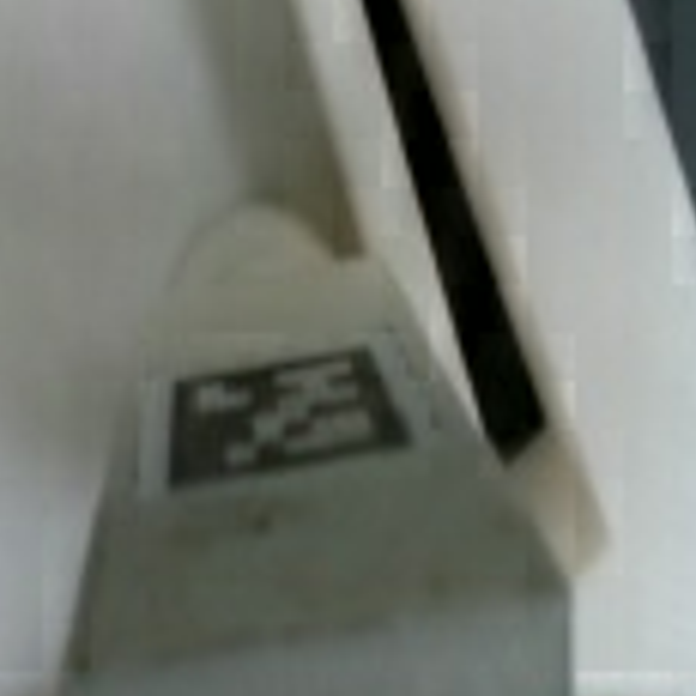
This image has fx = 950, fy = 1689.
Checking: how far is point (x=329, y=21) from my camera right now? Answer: 11.5 centimeters
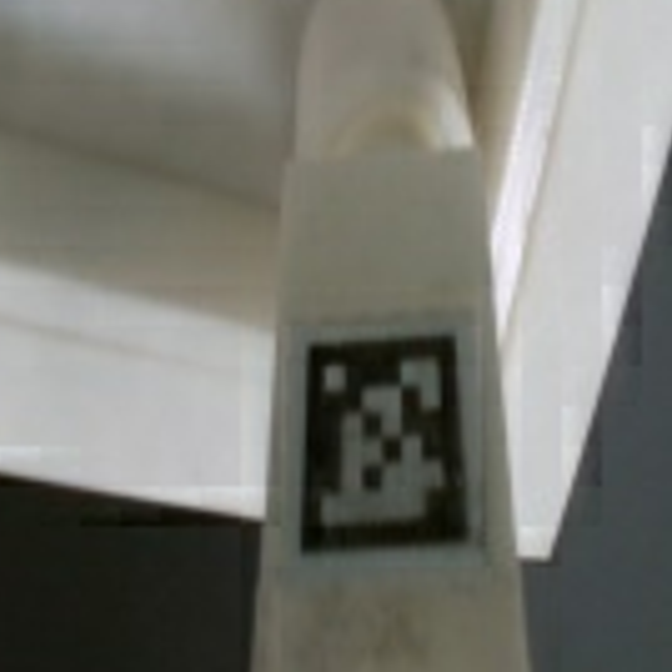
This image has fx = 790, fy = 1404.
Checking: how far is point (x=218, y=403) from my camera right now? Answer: 15.3 centimeters
